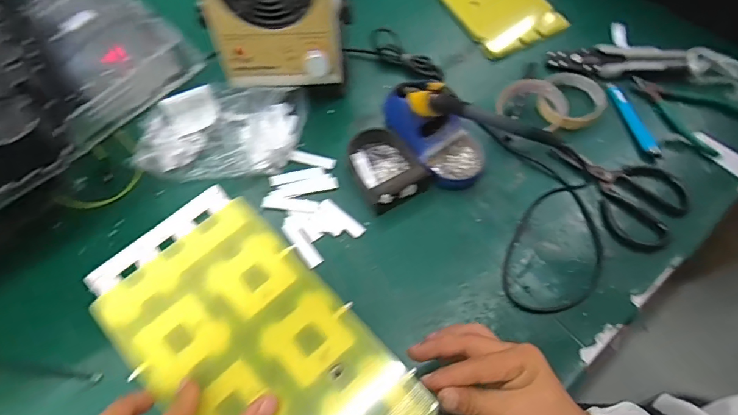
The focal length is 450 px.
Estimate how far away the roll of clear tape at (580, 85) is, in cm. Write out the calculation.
Opposite edges: (536, 102), (607, 102)
Physical span ≈ 9.7 cm
Apparent span = 607 − 536 = 71 px
Depth = focal length × physical span ÷ apparent span = 450 × 9.7 ÷ 71 = 61.5 cm
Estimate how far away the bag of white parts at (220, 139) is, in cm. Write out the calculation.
Opposite edges: (138, 126), (304, 126)
Physical span ≈ 21.0 cm
Apparent span = 304 − 138 = 166 px
Depth = focal length × physical span ÷ apparent span = 450 × 21.0 ÷ 166 = 56.9 cm
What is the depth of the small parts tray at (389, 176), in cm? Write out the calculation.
Opposite edges: (367, 129), (406, 200)
Physical span ≈ 10.1 cm
Apparent span = √((406 − 367)² + (200 − 129)²) = 81 px
Depth = focal length × physical span ÷ apparent span = 450 × 10.1 ÷ 81 = 56.1 cm
